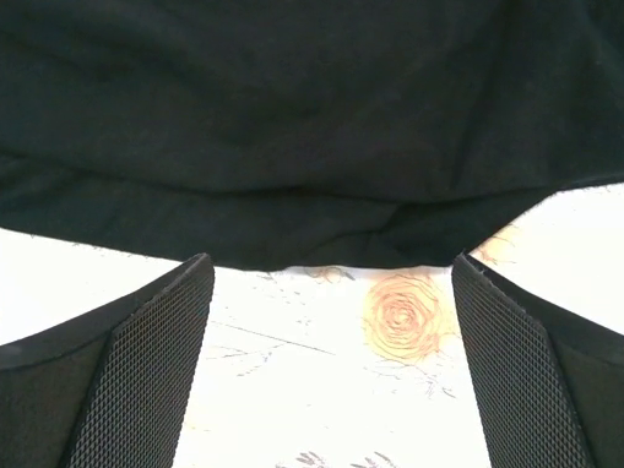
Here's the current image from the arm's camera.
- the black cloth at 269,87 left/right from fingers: Left by 3.1 centimeters.
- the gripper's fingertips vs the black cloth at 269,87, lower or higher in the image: Lower.
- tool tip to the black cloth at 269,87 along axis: 10.8 centimeters.
